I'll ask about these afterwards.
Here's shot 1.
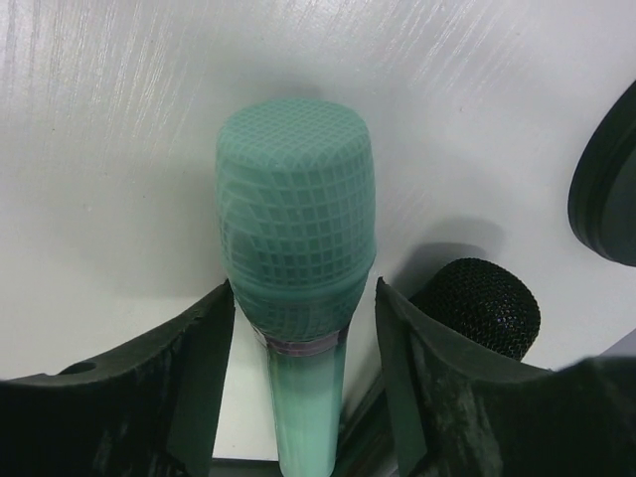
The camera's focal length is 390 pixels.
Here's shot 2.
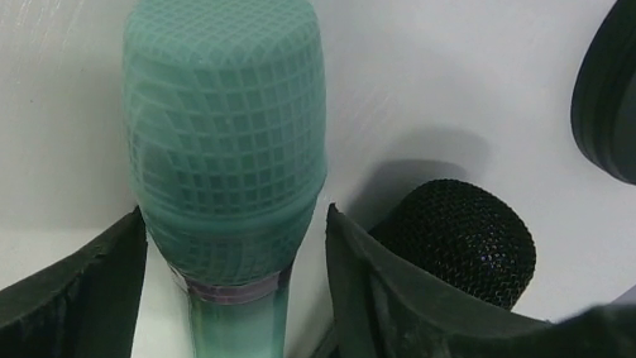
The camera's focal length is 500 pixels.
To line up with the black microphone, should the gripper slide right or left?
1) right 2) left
1)
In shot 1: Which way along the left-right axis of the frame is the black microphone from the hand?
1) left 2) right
2)
